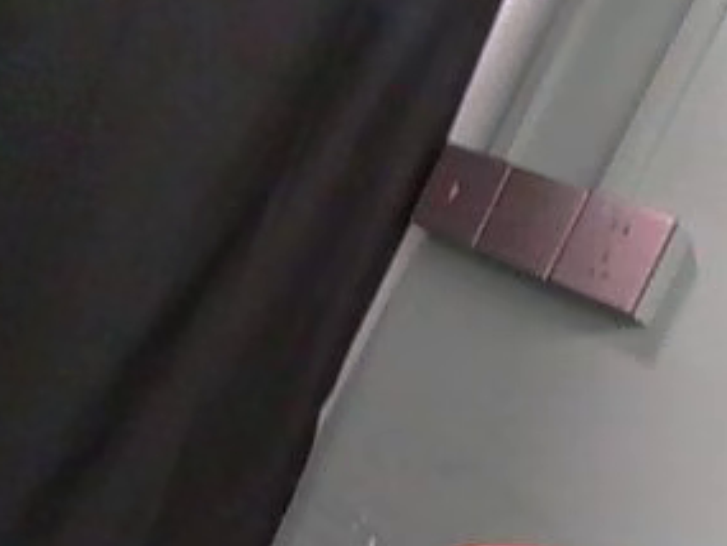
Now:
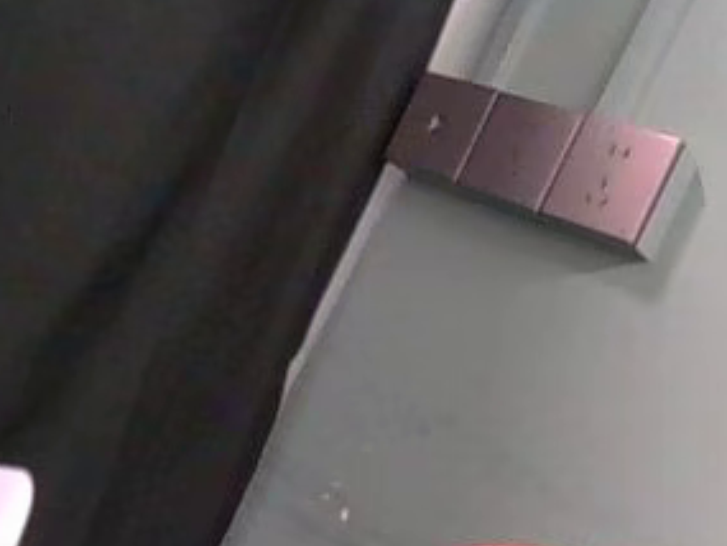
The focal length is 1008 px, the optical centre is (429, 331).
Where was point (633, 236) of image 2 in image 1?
[632, 304]
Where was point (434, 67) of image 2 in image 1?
[455, 138]
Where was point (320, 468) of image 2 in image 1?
[352, 499]
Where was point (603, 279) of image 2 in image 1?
[605, 342]
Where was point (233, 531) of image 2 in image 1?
out of view
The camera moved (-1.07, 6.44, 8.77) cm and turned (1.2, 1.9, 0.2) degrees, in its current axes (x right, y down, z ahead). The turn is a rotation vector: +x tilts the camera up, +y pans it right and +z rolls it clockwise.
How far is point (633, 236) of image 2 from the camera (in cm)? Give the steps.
In image 1: (632, 304)
Lens distortion: small
With the camera's turn undone = (632, 304) rotated by (-1.2, -1.9, -0.2) degrees = (597, 325)
Shift in y = 325 − 236 = 89 px
Pixels from centre = 325 − 331 = -6 px
Depth = (focal length × move down − pixels from centre × move ahead) ÷ shift = (1008 × 6.44 − (-6) × 8.77) ÷ 89 = (6491.52 − (-52.62)) ÷ 89 = 6544.14 ÷ 89 = 73.5 cm
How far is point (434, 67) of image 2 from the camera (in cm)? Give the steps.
In image 1: (455, 138)
Lens distortion: small
With the camera's turn undone = (455, 138) rotated by (-1.2, -1.9, -0.2) degrees = (421, 160)
Shift in y = 160 − 67 = 93 px
Pixels from centre = 160 − 331 = -171 px
Depth = (focal length × move down − pixels from centre × move ahead) ÷ shift = (1008 × 6.44 − (-171) × 8.77) ÷ 93 = (6491.52 − (-1499.67)) ÷ 93 = 7991.19 ÷ 93 = 85.9 cm
